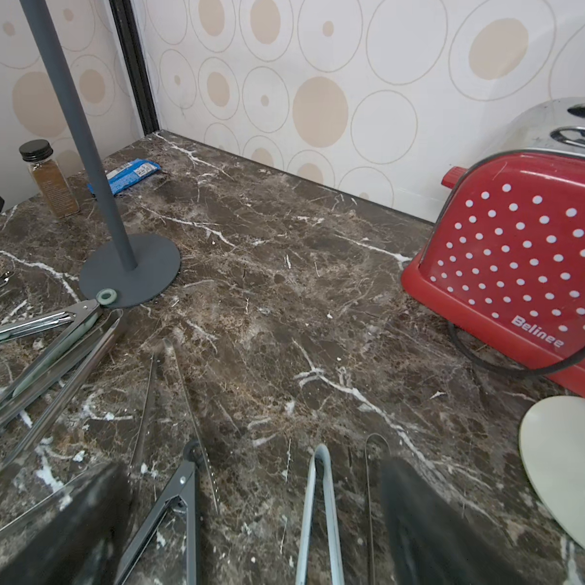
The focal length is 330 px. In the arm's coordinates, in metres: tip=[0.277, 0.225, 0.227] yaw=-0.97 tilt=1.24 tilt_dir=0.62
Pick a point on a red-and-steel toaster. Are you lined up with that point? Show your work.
Red-and-steel toaster: pixel (559, 214)
Where the gripper would land if lowered straight down: (264, 576)
Error right in the image: about 0.241 m
Error up in the image: about 0.197 m
Image right, in the arm's axes = (cos(yaw), sin(yaw)) = (cos(-0.97), sin(-0.97)) = (0.565, -0.825)
Image up, in the arm's axes = (-sin(yaw), cos(yaw)) = (0.825, 0.565)
Move = error right * image right + error up * image up = 0.241 * (0.565, -0.825) + 0.197 * (0.825, 0.565) = (0.299, -0.088) m
Target = tip + move = (0.277, 0.225) + (0.299, -0.088) = (0.576, 0.137) m
Distance to move = sqrt(0.299^2 + (-0.088)^2) = 0.312 m
Lined up (within 0.02 m)? 0.312 >= 0.02, so no
